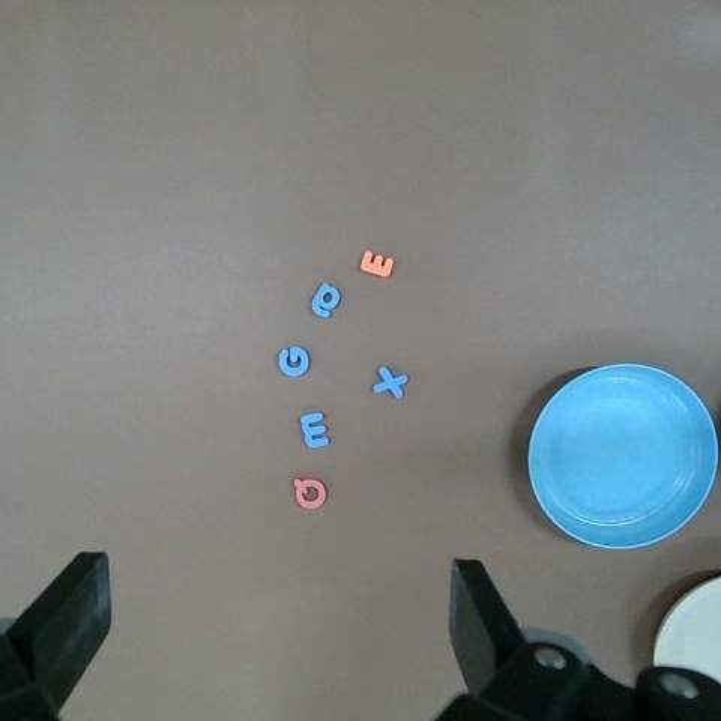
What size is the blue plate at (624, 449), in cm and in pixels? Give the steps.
Physical span ≈ 20.1 cm
Edges: (529, 455), (717, 455)
Span in the image = 717 - 529 = 188 px
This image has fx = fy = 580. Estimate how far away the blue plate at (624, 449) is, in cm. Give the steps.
Distance from the camera = focal length * physical span / span in the image = 580 * 20.1 / 188 = 62.0 cm
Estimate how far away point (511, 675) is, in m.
0.101
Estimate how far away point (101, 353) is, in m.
0.642
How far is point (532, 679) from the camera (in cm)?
9.9
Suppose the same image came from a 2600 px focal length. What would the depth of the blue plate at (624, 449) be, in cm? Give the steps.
Distance from the camera = focal length * physical span / span in the image = 2600 * 20.1 / 188 = 278.0 cm
